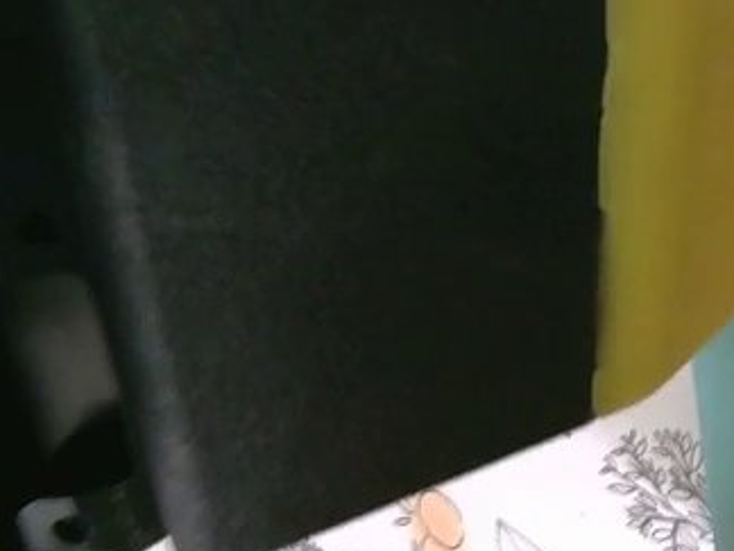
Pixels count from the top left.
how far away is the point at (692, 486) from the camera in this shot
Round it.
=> 10 cm
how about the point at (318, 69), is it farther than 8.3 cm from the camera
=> Nope
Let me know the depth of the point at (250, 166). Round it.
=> 5 cm
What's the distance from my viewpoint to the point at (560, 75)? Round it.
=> 5 cm
